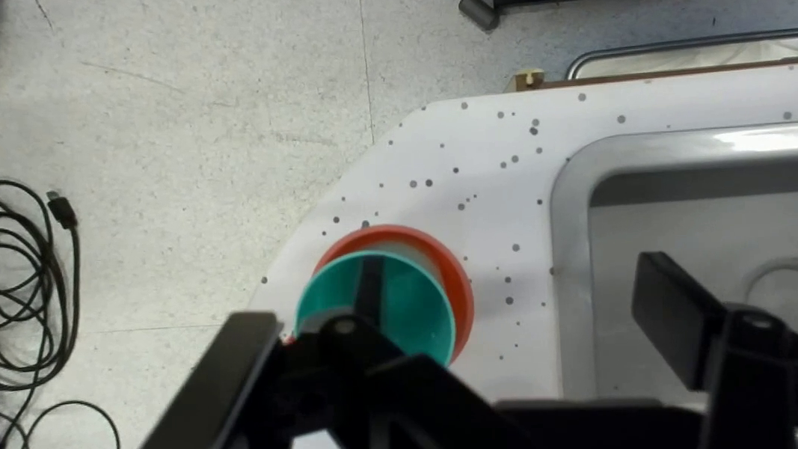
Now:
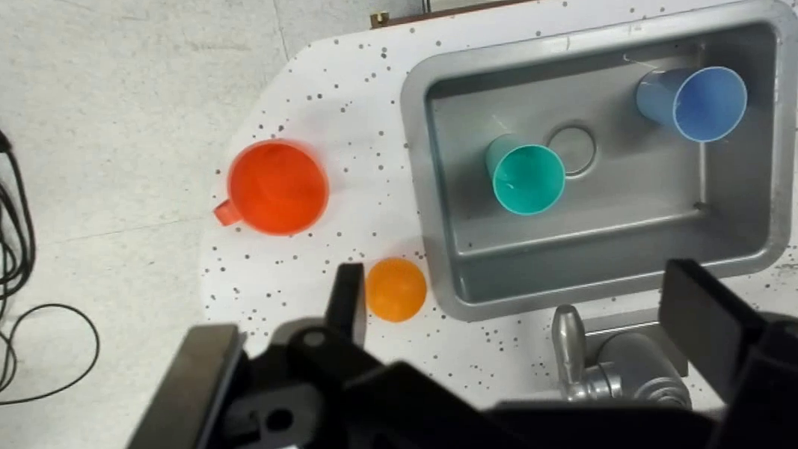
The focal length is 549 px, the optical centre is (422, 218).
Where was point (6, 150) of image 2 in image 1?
[71, 226]
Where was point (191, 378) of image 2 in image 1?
on the gripper
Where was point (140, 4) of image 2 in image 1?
[232, 90]
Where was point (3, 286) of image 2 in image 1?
[34, 373]
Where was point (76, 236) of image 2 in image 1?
[120, 328]
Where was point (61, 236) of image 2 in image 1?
[105, 326]
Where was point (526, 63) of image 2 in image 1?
[763, 159]
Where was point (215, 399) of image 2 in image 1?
on the gripper
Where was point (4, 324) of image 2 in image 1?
[26, 417]
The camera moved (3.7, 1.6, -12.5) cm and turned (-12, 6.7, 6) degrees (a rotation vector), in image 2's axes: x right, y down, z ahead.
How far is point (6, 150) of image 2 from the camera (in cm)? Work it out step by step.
In image 1: (71, 226)
Lens distortion: small
Without the rotation = (71, 226) rotated by (12, -6.7, -6) degrees = (-36, 150)
Parallax in x = -36 - 6 = -42 px
Pixels from centre = -36 - 422 = -458 px
Depth = (focal length × move right - pixels from centre × move ahead) / parallax = (549 × 3.7 - (-458) × (-12.5)) / (-42) = (2031.3 - 5725) / (-42) = -3693.7 / (-42) = 87.9 cm
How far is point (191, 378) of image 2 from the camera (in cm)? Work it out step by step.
In image 1: it moves with the camera, so can't triangulate
Depth ≈ 9.2 cm
